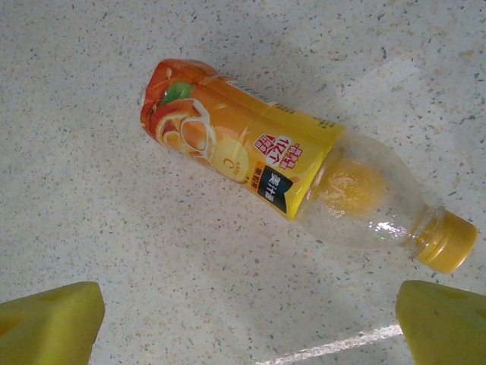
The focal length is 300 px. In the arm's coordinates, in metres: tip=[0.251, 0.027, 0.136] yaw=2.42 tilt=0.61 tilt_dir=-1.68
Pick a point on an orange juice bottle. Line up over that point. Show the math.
Orange juice bottle: at (331, 179)
Going straight down, the gripper lands at: (315, 238)
Error right in the image: about 0.019 m
Error up in the image: about 0.039 m
Image right, in the arm's axes = (cos(yaw), sin(yaw)) = (cos(2.42), sin(2.42)) = (-0.751, 0.661)
Image up, in the arm's axes = (-sin(yaw), cos(yaw)) = (-0.661, -0.751)
Move = error right * image right + error up * image up = 0.019 * (-0.751, 0.661) + 0.039 * (-0.661, -0.751) = (-0.040, -0.017) m
Goal = tip + move = (0.251, 0.027) + (-0.040, -0.017) = (0.211, 0.010) m
Distance to move = sqrt((-0.040)^2 + (-0.017)^2) = 0.043 m
Lined up already (within 0.02 m)? 0.043 >= 0.02, so no
